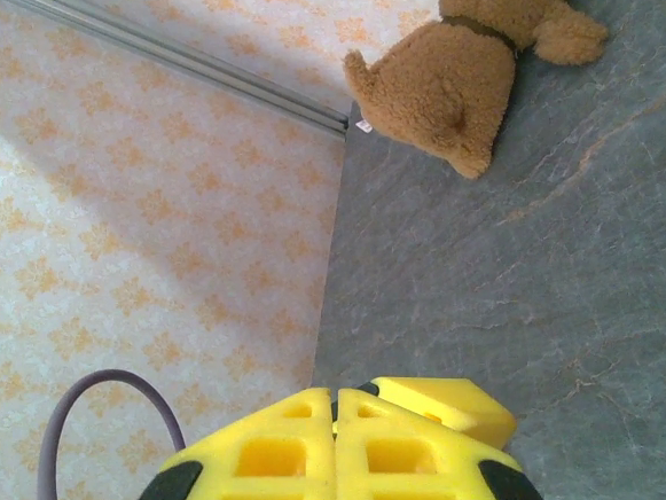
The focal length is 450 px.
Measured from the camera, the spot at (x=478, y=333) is 43.0 centimeters away.
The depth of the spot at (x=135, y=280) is 67.5 centimeters.
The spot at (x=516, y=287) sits 40.5 centimeters from the camera.
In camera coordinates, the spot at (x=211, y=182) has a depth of 75.5 centimeters.
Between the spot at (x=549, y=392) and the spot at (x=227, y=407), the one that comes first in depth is the spot at (x=549, y=392).
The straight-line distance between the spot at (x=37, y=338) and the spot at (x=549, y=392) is 62.1 centimeters.
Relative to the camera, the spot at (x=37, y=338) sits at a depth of 60.2 centimeters.
